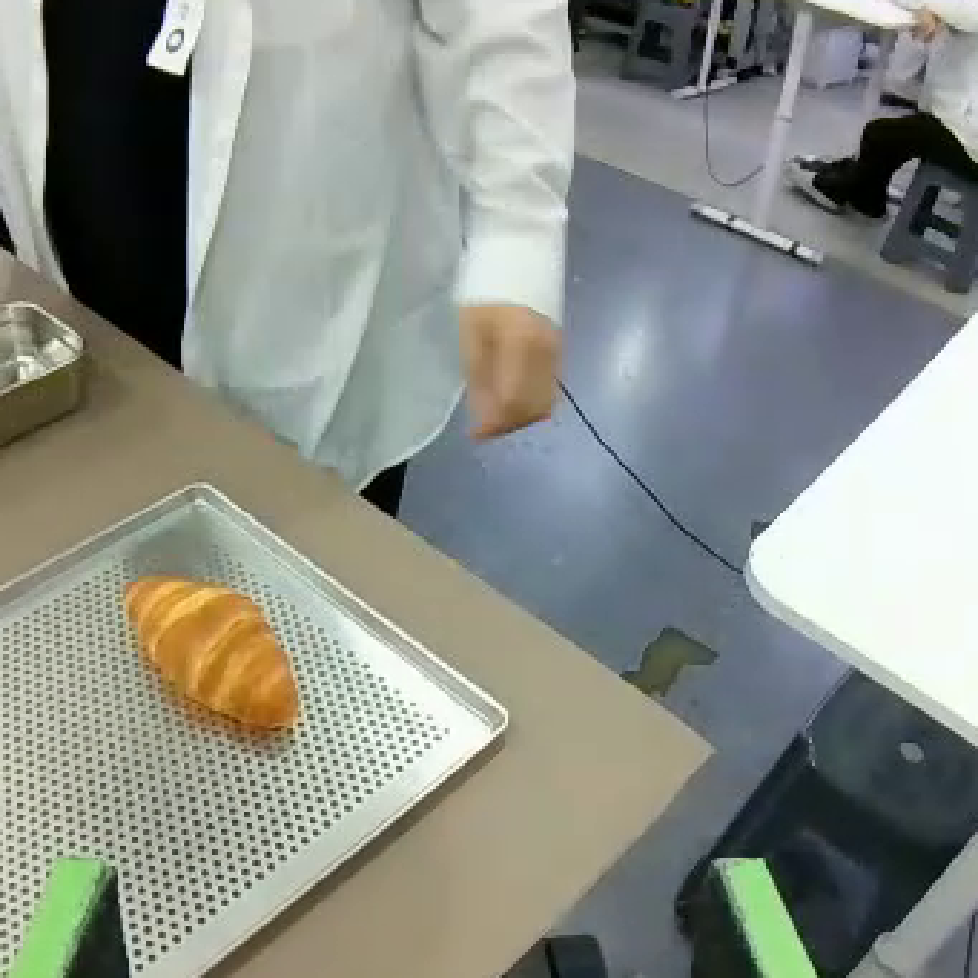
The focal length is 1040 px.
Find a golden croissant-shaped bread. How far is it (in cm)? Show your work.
Location: (213, 643)
Edge pixels: (190, 696), (241, 593)
Size in pixels = sqrt((241 - 190)^2 + (696 - 593)^2) = 115 px
Real size: about 6.9 cm
Distance from the camera = focal length * real size / size in pixels = 1040 * 6.9 / 115 = 62.4 cm
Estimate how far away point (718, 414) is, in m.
2.447
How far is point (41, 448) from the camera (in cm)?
78.9
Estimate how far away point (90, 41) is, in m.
0.738
